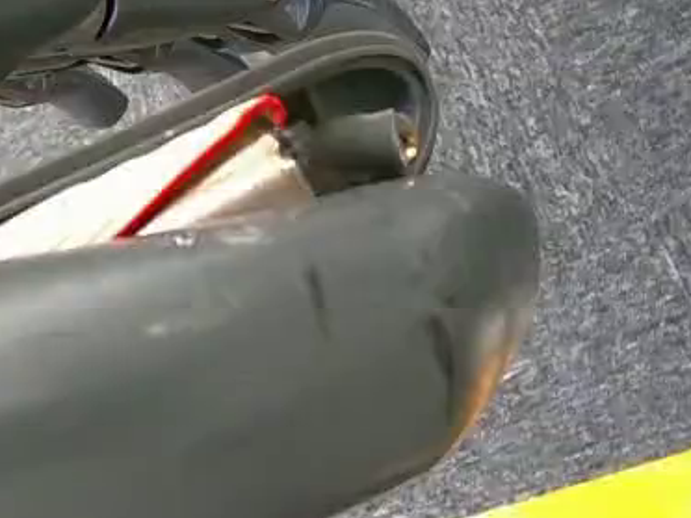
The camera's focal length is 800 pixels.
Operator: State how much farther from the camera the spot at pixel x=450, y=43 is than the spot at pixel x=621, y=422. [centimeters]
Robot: approx. 16.9 centimetres
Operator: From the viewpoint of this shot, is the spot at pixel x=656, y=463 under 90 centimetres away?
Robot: yes
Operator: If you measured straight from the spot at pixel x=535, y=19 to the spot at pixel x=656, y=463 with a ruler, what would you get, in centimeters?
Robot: approx. 39.5 centimetres
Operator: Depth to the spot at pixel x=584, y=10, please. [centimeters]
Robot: approx. 73.3 centimetres
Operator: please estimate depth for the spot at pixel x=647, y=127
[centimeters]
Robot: approx. 67.4 centimetres
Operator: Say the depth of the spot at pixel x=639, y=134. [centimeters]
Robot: approx. 67.4 centimetres
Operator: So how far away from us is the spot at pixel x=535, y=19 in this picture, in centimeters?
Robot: approx. 75.0 centimetres
